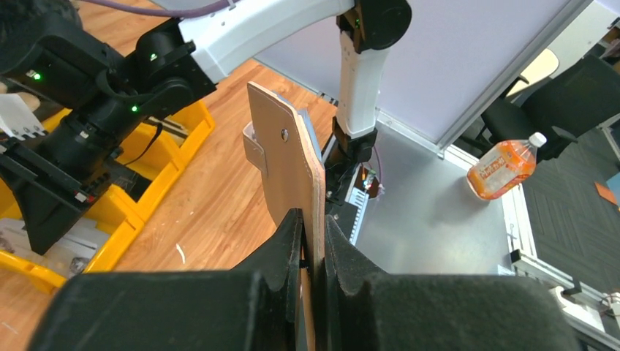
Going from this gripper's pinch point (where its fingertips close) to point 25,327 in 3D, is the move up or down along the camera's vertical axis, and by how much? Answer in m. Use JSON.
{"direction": "down", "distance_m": 0.152}

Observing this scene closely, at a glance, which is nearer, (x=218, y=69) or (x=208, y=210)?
(x=218, y=69)

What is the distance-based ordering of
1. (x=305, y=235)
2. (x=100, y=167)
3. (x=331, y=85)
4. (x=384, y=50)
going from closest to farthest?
(x=305, y=235), (x=100, y=167), (x=384, y=50), (x=331, y=85)

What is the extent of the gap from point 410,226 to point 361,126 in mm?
268

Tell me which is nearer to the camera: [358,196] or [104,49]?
[104,49]

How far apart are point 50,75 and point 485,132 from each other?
2.819m

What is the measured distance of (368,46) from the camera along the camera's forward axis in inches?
15.38

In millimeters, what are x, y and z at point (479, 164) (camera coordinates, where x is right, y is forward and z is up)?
(431, 827, 38)

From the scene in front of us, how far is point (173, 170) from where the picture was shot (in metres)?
0.511

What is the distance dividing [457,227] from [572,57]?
3.465 m

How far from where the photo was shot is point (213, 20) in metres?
0.315

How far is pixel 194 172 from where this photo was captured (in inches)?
22.28

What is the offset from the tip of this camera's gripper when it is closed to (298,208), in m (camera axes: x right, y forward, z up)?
(-0.007, -0.014, 0.006)

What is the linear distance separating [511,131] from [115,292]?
240.9 centimetres

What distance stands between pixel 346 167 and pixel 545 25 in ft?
1.674

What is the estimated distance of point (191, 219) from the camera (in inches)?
20.12

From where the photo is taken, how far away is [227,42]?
0.319 m

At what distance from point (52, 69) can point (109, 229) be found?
0.829 ft

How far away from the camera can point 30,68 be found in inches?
10.23

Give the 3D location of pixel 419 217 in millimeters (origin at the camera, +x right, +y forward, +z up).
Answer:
(234, 711, -87)

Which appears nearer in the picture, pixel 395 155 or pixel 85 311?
pixel 85 311

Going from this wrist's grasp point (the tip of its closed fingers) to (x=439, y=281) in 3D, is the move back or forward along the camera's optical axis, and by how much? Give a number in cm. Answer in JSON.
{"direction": "back", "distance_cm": 11.5}

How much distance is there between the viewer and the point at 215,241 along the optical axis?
1.650 feet

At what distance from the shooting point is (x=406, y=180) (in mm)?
775

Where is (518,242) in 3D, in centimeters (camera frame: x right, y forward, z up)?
(51.1, 78.6, -16.0)

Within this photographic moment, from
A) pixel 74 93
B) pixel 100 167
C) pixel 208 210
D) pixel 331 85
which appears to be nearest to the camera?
pixel 74 93

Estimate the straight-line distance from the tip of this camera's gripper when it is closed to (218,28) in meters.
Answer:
0.251
